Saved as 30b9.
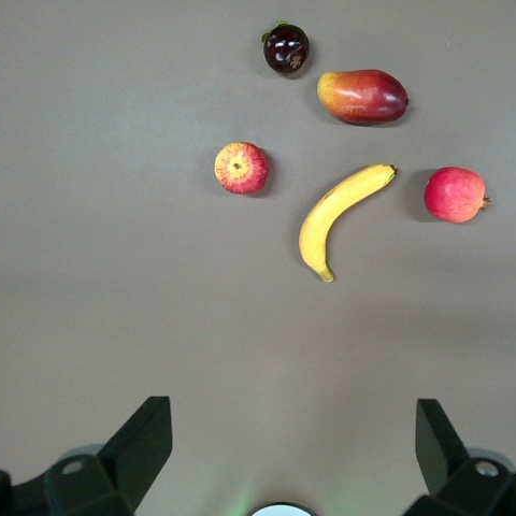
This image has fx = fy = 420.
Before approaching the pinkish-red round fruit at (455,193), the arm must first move 0.186 meters to the right and 0.118 meters up.
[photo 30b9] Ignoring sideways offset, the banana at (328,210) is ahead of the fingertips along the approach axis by 0.430 meters.
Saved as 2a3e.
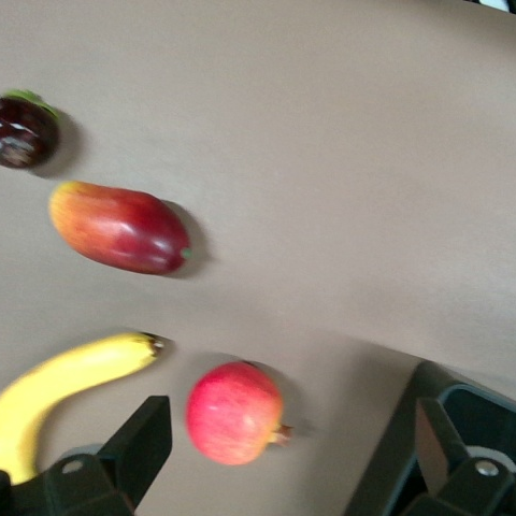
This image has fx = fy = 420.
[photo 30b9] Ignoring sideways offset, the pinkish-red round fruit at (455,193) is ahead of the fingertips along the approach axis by 0.388 meters.
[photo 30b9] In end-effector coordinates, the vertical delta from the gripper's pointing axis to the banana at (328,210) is 0.098 meters up.
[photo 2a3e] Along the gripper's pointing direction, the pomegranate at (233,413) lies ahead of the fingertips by 0.143 meters.
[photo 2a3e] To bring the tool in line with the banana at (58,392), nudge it left.
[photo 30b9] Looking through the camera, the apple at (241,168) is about 0.555 meters away.
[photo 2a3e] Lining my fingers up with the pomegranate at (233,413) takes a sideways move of 0.054 meters to the left.
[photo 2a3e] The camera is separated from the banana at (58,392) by 0.350 meters.
